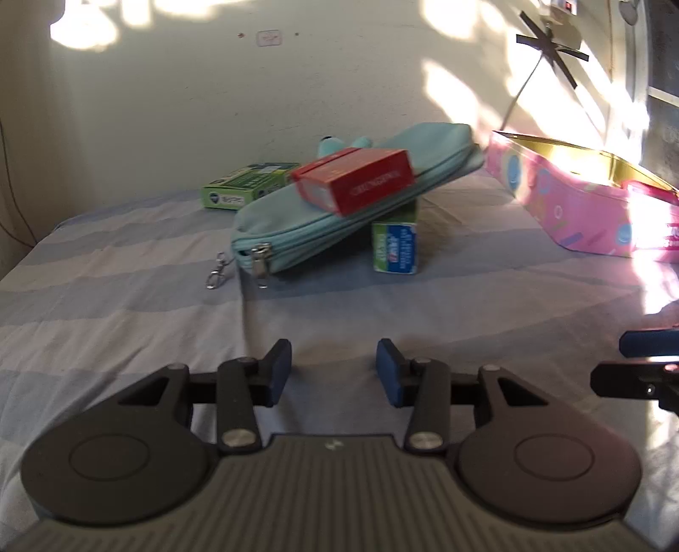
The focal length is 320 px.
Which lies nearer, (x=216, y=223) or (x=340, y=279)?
(x=340, y=279)

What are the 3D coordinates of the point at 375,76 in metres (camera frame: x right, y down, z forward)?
(0.064, -0.289, 0.400)

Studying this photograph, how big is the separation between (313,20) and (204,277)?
37.8 cm

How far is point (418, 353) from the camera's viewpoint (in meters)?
0.17

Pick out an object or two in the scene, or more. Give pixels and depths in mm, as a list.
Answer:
- red box (352,180): 175 mm
- long green box (395,246): 217 mm
- teal zip pouch (339,212): 179 mm
- pink tin (573,204): 225 mm

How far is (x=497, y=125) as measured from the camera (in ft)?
1.52

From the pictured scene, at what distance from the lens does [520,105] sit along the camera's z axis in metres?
0.44

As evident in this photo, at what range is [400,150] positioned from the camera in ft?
0.59

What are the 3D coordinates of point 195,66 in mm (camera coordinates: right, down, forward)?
(-192, -291, 348)

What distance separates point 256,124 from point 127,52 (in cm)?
24.4

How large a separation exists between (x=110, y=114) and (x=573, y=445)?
0.57 m

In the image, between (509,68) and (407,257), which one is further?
(509,68)

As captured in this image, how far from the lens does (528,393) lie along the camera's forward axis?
7.3cm

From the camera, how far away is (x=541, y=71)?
0.40 metres

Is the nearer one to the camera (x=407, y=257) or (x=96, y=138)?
(x=407, y=257)

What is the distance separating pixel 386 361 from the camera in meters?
0.13

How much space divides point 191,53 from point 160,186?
0.694ft

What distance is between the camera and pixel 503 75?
0.41 m
